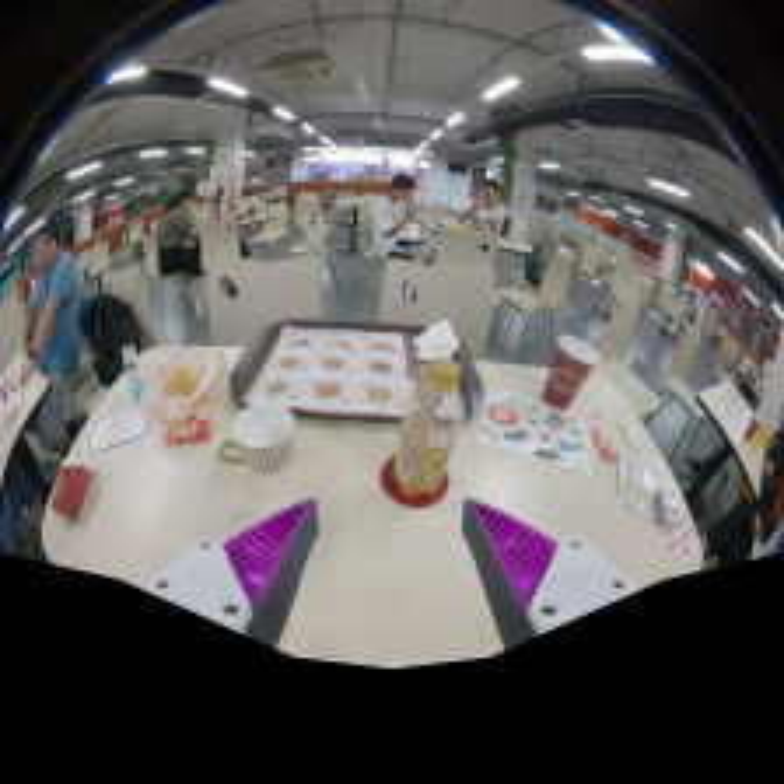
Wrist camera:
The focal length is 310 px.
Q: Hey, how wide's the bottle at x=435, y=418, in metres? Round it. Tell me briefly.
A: The estimated width of the bottle at x=435, y=418 is 0.05 metres.
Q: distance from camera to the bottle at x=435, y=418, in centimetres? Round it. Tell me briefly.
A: From the lens, the bottle at x=435, y=418 is about 27 centimetres away.
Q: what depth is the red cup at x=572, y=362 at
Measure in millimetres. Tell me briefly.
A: Looking through the camera, the red cup at x=572, y=362 is about 466 millimetres away.
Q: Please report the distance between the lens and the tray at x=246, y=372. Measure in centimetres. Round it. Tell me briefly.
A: Measured from the camera, the tray at x=246, y=372 is 49 centimetres away.
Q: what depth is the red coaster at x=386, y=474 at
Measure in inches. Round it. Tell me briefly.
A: The red coaster at x=386, y=474 has a depth from the camera of 15 inches.
